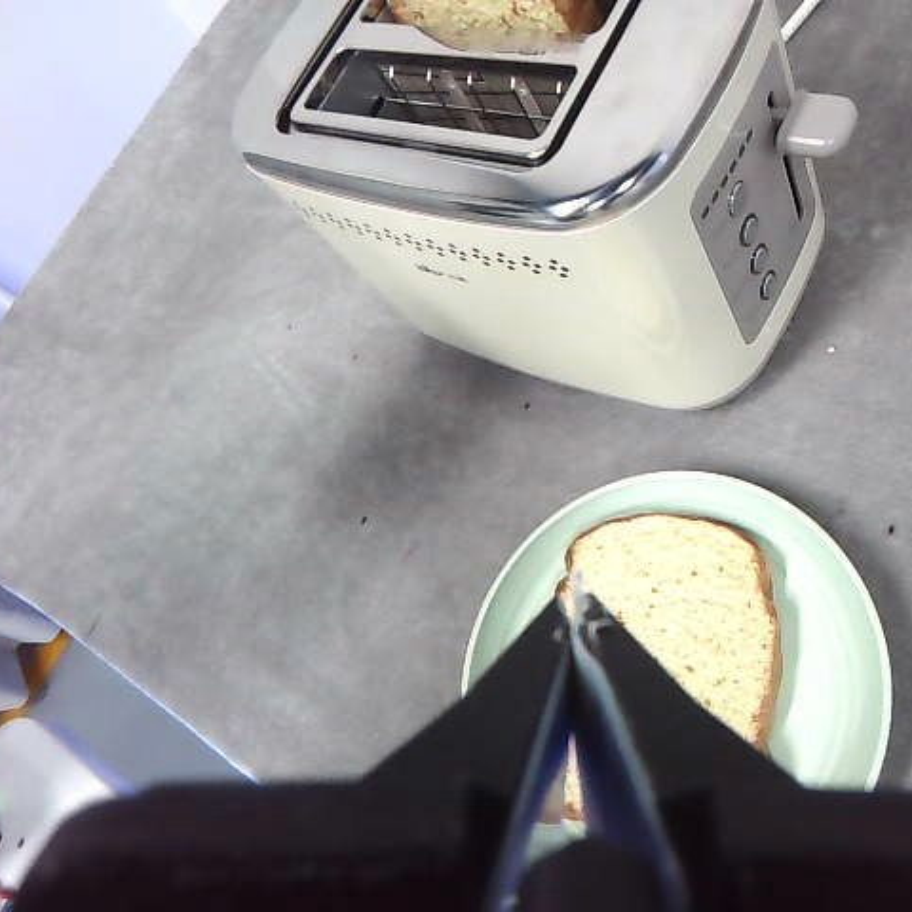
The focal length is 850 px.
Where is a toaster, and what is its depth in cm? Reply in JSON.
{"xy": [591, 209], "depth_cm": 31.2}
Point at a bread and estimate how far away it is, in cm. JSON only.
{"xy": [684, 580], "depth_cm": 41.3}
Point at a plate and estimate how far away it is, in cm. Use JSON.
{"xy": [833, 702], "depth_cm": 37.6}
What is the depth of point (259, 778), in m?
0.478
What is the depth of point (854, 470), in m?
0.420
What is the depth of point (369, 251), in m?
0.433
